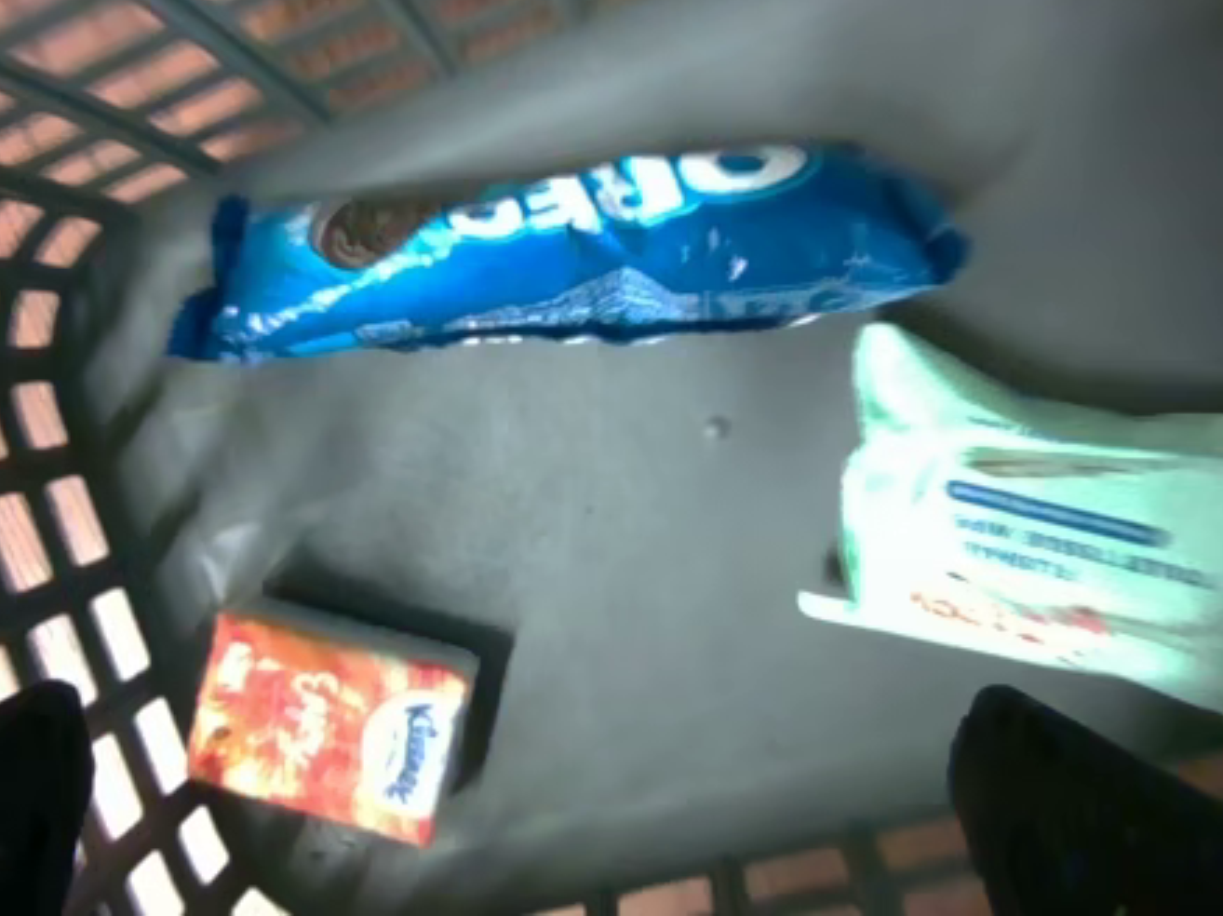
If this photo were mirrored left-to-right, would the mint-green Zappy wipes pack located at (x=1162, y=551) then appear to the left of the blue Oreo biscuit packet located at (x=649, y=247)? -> yes
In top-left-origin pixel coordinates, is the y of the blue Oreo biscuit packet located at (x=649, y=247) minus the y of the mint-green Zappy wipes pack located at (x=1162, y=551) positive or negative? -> negative
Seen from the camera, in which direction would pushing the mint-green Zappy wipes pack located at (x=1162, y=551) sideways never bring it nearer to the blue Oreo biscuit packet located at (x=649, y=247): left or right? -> right
